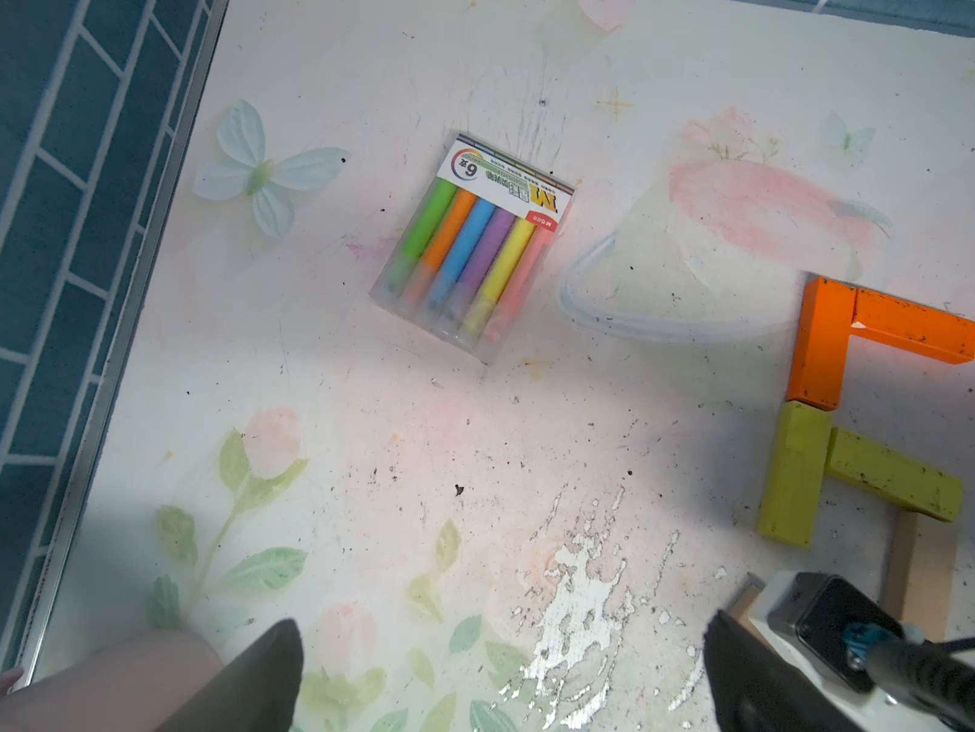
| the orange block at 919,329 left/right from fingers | 0.31 metres right |
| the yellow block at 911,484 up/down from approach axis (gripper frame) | 0.09 metres down |
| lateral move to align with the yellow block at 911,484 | 0.28 metres right |
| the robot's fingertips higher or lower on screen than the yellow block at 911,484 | lower |
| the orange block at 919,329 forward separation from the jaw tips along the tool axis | 0.23 metres |
